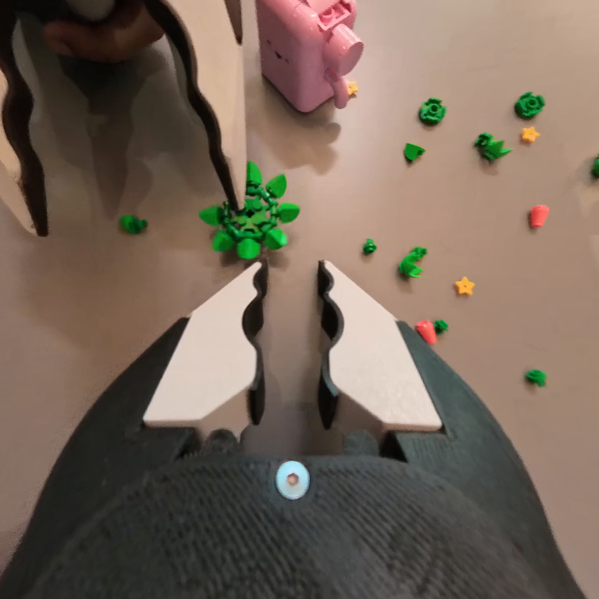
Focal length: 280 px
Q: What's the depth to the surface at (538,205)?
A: Around 162 millimetres
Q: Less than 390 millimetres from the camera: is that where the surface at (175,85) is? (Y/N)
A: Y
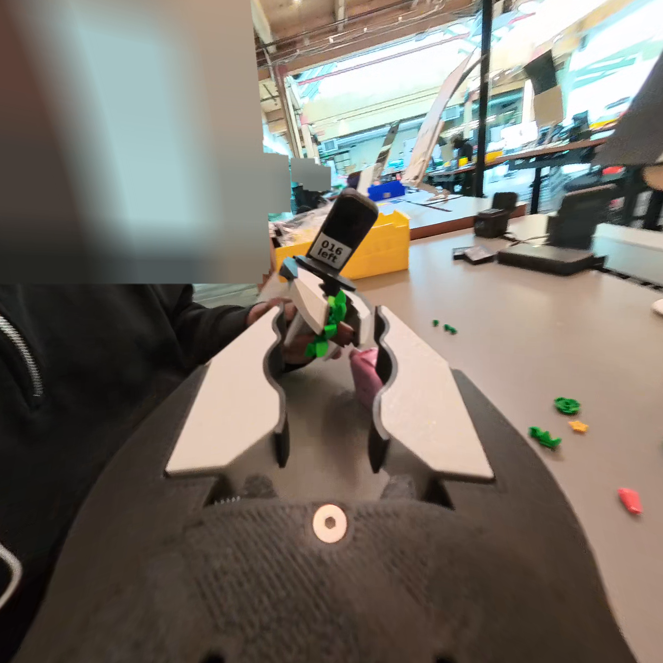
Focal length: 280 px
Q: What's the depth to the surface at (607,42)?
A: Around 4358 millimetres
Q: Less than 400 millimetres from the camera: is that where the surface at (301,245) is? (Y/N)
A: N
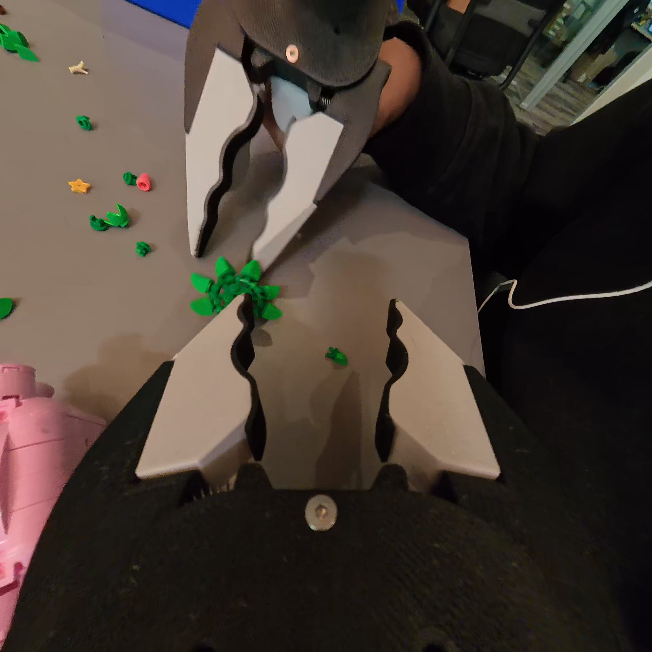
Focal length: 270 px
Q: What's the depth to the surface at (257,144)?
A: Around 240 millimetres
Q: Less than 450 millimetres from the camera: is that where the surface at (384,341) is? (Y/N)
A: Y
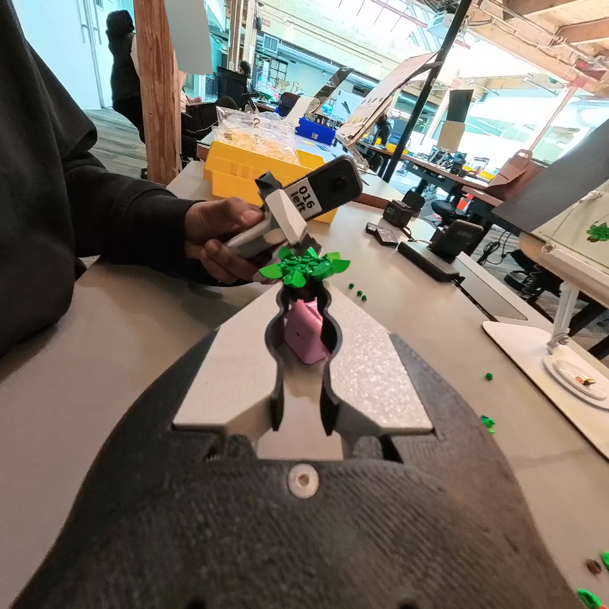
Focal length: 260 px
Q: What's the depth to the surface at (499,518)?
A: Around 48 millimetres
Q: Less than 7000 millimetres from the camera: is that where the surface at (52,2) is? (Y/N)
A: Y
